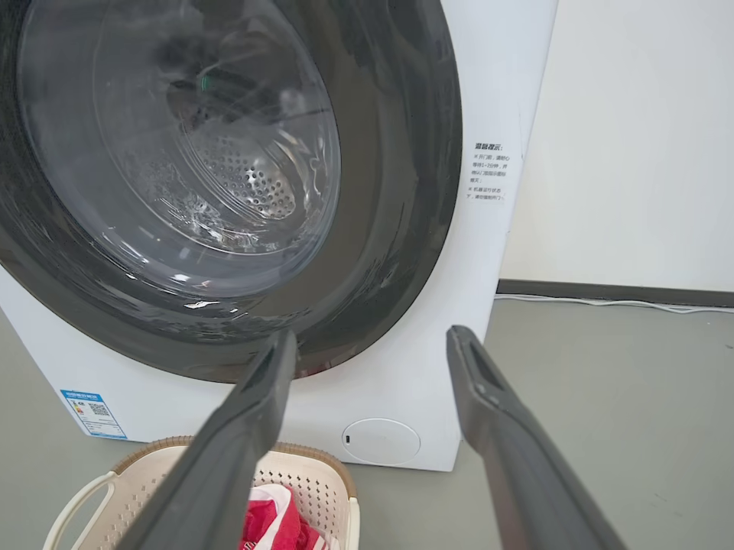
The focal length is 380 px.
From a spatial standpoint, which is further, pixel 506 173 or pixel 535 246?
pixel 535 246

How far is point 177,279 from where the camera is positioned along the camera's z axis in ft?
1.373

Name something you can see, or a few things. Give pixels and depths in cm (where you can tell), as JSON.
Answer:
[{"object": "cable", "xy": [670, 308]}, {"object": "basket", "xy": [144, 478], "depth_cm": 44.3}]

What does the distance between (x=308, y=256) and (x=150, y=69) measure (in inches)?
8.48

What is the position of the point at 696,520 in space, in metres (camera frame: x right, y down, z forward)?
(0.443, 0.331, 0.487)

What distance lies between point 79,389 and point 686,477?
2.958ft

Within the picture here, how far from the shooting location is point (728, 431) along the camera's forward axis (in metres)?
0.589

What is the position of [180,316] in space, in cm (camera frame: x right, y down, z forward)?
(-20.7, 4.7, 41.6)

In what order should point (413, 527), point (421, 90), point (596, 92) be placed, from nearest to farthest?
point (421, 90), point (413, 527), point (596, 92)

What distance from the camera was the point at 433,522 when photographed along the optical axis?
1.646ft

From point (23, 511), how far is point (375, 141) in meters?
0.722

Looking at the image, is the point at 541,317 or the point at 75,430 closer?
the point at 75,430

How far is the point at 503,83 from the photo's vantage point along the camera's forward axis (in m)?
0.286

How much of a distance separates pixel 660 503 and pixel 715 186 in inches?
22.58

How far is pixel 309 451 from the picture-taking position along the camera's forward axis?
1.436ft

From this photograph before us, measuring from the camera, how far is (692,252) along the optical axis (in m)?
0.769

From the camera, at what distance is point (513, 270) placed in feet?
2.754

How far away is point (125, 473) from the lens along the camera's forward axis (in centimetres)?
42.6
